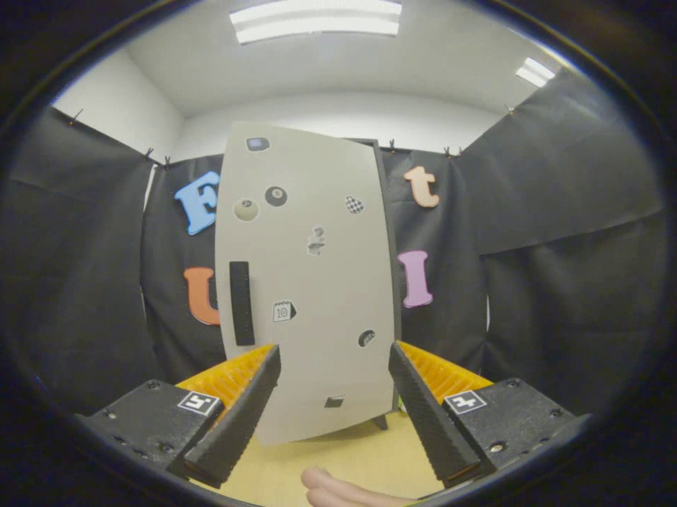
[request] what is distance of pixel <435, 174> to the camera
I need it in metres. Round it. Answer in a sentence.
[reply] Pixel <435, 174> appears at a camera distance of 1.2 m.
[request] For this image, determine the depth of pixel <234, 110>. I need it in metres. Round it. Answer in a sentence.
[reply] The z-distance from the camera to pixel <234, 110> is 1.3 m.
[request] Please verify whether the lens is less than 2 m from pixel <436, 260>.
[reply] Yes
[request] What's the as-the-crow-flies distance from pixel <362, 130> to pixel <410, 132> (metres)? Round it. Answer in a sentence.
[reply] The distance separating pixel <362, 130> and pixel <410, 132> is roughly 0.3 m.
